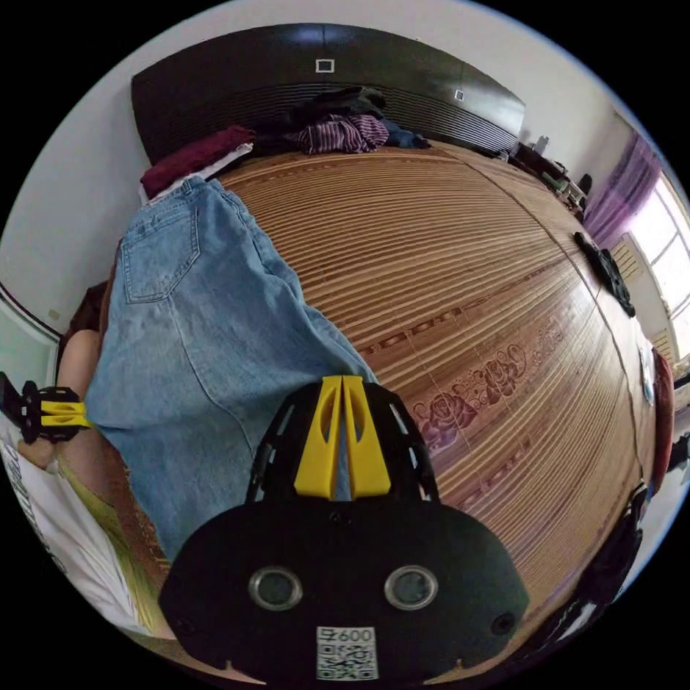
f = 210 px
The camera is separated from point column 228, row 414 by 15.1 cm.
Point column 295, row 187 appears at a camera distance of 32.1 cm.
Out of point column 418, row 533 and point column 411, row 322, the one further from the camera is point column 411, row 322.
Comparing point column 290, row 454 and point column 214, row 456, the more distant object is point column 214, row 456.
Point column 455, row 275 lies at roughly 25.3 cm from the camera.
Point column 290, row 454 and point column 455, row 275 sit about 28.5 cm from each other.
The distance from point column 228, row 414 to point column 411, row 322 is 19.9 cm.
